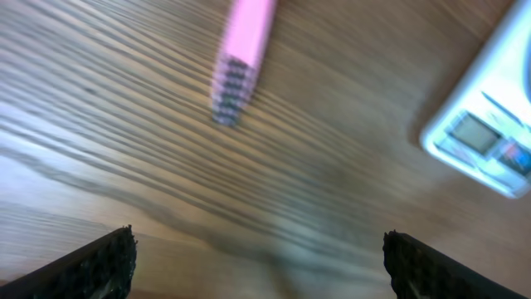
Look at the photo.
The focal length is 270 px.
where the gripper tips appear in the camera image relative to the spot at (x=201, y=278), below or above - above
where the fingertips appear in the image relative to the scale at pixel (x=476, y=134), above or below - below
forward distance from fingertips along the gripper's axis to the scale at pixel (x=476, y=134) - 14.9 cm
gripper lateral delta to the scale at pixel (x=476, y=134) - right: 18.8 cm
